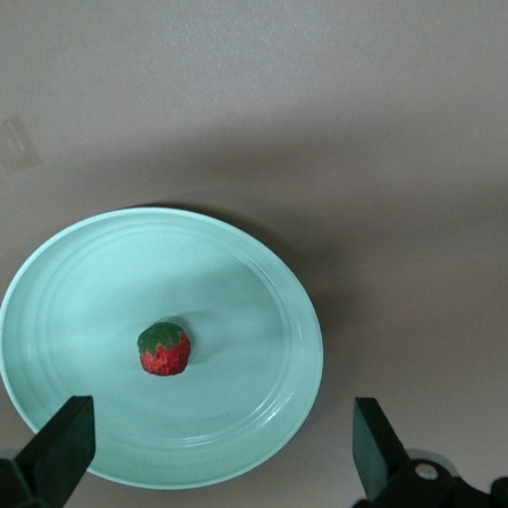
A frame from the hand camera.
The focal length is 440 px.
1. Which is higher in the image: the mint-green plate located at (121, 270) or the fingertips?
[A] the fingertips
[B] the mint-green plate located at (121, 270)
B
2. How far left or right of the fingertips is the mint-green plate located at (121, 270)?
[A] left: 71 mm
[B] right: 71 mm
A
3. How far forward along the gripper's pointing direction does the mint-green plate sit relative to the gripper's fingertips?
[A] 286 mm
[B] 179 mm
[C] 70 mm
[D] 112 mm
D
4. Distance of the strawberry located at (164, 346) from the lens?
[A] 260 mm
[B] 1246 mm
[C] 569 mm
A
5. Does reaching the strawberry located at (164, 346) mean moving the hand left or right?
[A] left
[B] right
A
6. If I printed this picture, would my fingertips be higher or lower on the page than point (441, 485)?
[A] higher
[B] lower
A
